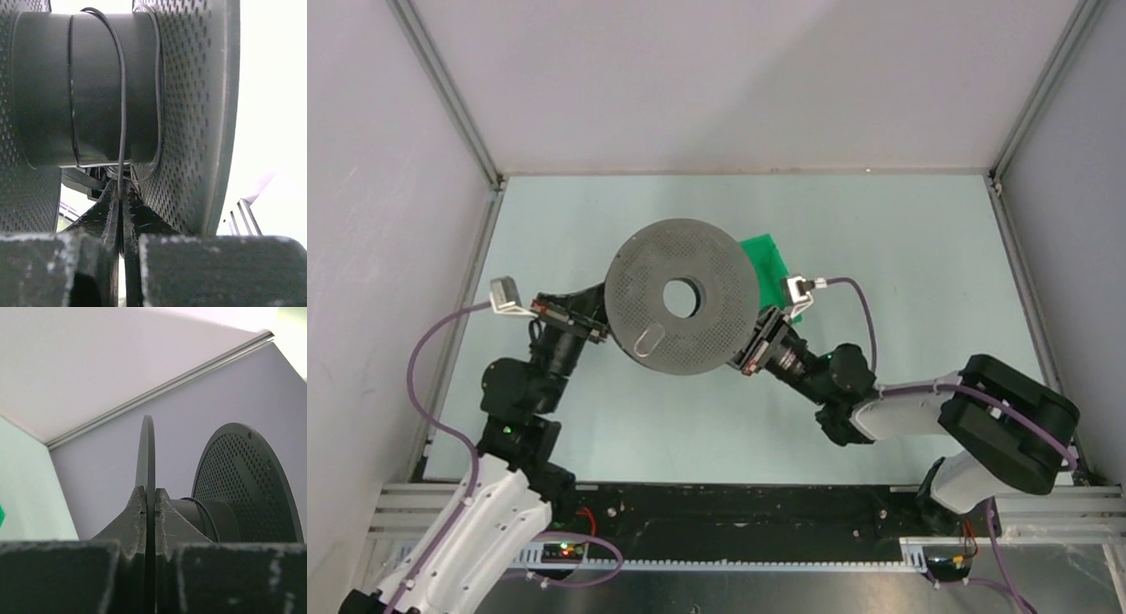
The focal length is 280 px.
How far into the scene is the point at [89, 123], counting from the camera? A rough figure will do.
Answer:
0.13 meters
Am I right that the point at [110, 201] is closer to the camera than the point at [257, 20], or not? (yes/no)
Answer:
yes
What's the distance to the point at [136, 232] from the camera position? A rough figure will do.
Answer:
0.08 meters
